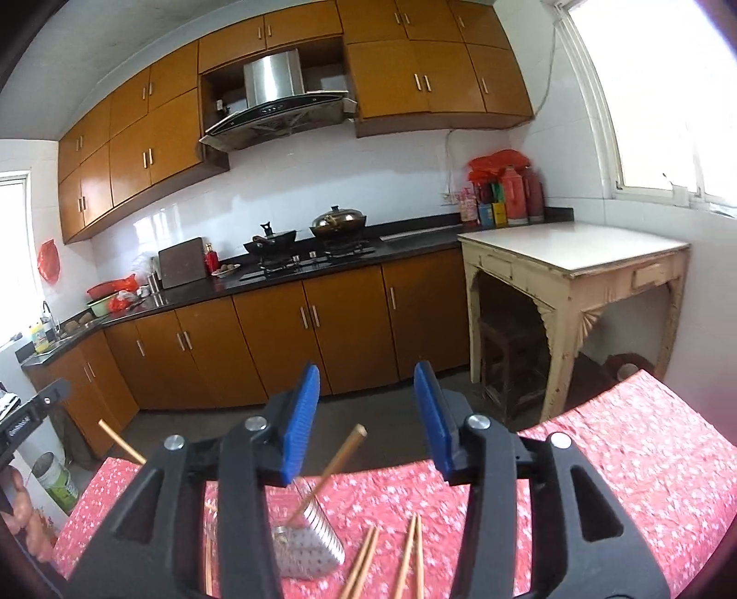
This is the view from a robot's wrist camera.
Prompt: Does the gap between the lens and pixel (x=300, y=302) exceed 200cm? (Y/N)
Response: N.

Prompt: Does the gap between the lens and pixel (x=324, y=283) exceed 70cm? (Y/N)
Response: Y.

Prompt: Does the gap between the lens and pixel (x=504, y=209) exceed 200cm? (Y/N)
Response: N.

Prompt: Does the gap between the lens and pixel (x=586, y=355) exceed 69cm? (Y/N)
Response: Y.

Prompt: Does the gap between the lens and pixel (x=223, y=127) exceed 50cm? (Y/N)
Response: Y.

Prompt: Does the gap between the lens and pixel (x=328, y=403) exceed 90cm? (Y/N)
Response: Y.

